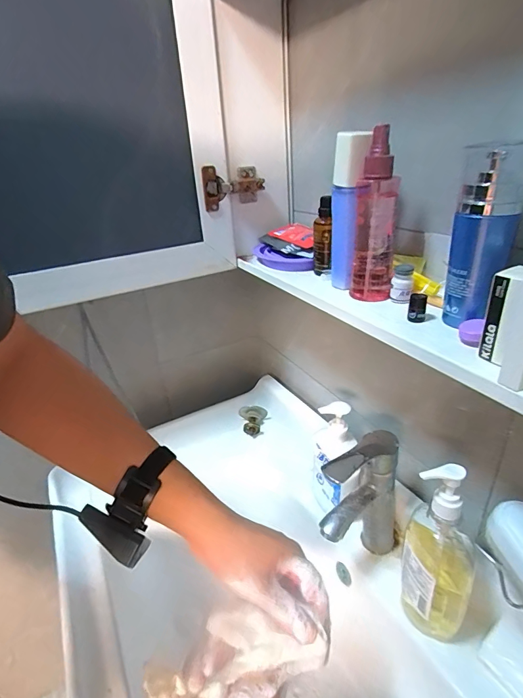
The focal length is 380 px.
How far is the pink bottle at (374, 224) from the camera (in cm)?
38.8
